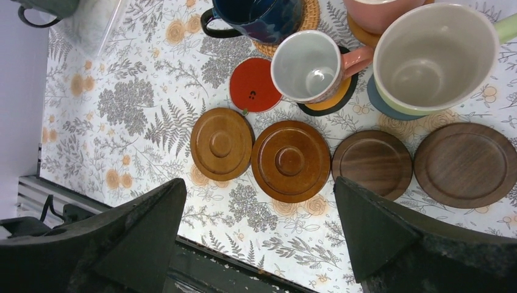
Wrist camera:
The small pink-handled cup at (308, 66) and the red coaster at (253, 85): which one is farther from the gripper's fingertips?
red coaster
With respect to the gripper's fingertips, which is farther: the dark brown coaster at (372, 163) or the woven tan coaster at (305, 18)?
woven tan coaster
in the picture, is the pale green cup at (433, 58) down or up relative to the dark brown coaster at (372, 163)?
up
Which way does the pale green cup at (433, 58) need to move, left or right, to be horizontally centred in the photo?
left
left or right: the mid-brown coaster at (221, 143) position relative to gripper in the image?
left
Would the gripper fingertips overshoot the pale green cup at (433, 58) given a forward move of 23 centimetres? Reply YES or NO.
YES
